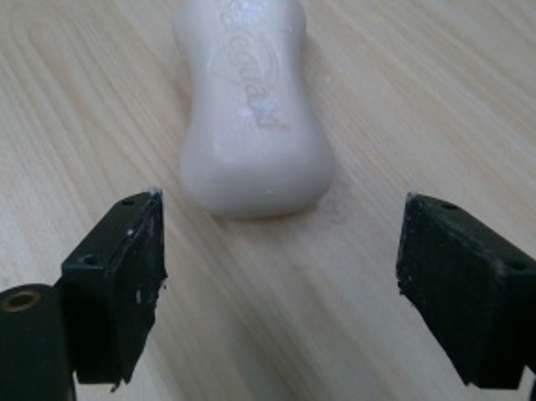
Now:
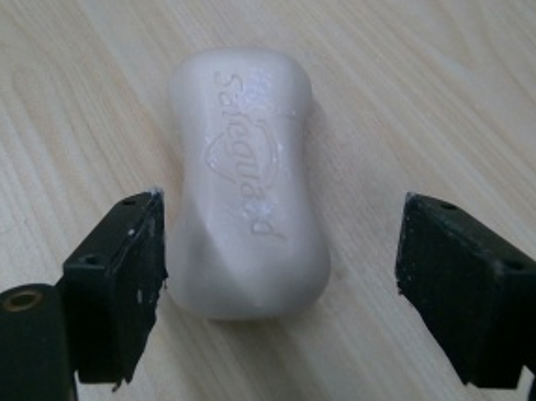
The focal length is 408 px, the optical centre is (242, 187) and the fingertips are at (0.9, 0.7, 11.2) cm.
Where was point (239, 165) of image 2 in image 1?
[243, 71]
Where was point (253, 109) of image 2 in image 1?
[252, 25]
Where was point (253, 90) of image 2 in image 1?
[251, 9]
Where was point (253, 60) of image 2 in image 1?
out of view
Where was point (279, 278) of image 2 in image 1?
[286, 165]
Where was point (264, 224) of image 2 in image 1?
[269, 118]
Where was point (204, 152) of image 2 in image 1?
[210, 62]
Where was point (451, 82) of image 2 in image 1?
[435, 16]
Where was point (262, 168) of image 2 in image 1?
[264, 73]
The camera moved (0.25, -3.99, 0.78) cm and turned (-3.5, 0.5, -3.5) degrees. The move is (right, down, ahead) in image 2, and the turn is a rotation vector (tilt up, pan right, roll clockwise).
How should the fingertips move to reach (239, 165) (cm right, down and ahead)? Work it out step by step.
In image 1: (243, 71)
Lens distortion: small
Without the rotation = (243, 71) rotated by (3.5, -0.5, 3.5) degrees = (247, 44)
Disparity in y = 44 - 165 = -121 px
Pixels from centre = 44 - 187 = -143 px
Depth = (focal length * move down - pixels from centre * move ahead) / disparity = (408 * (-3.99) - (-143) * 0.78) / (-121) = (-1627.92 - (-111.54)) / (-121) = -1516.38 / (-121) = 12.5 cm
Right of the camera = (x - centre x) * depth / focal length = (239 - 242) * 12.5 / 408 = -0.1 cm
Down from the camera = (y - centre y) * depth / focal length = (165 - 187) * 12.5 / 408 = -0.7 cm
From the fingertips = (right, down, depth) - fingertips = (-0.1, -0.7, 12.5) - (0.9, 0.7, 11.2) = (-1.0, -1.4, 1.3) cm
Is that point where the fingertips would close? no
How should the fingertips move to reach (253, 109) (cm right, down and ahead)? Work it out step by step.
In image 1: (252, 25)
Lens distortion: small
Without the rotation = (252, 25) rotated by (3.5, -0.5, 3.5) degrees = (260, -4)
Disparity in y = -4 - 109 = -113 px
Pixels from centre = -4 - 187 = -191 px
Depth = (focal length * move down - pixels from centre * move ahead) / disparity = (408 * (-3.99) - (-191) * 0.78) / (-113) = (-1627.92 - (-148.98)) / (-113) = -1478.94 / (-113) = 13.1 cm
Right of the camera = (x - centre x) * depth / focal length = (253 - 242) * 13.1 / 408 = 0.4 cm
Down from the camera = (y - centre y) * depth / focal length = (109 - 187) * 13.1 / 408 = -2.5 cm
From the fingertips = (right, down, depth) - fingertips = (0.4, -2.5, 13.1) - (0.9, 0.7, 11.2) = (-0.5, -3.2, 1.9) cm
Is that point where the fingertips would close? no
